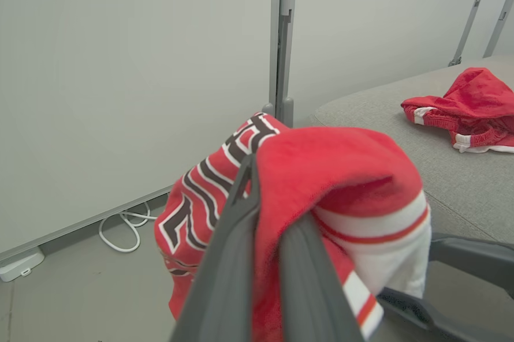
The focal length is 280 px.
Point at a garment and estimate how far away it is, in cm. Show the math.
Location: (487, 117)
Opposite edges: (452, 141), (501, 81)
Span in the image = √((501 − 452)² + (141 − 81)²) = 77 px
Actual span ≈ 12.2 cm
Distance from the camera = focal length × actual span / span in the image = 280 × 12.2 / 77 = 44.4 cm
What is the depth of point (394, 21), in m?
1.019
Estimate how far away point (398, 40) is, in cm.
108.9
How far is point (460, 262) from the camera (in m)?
0.136
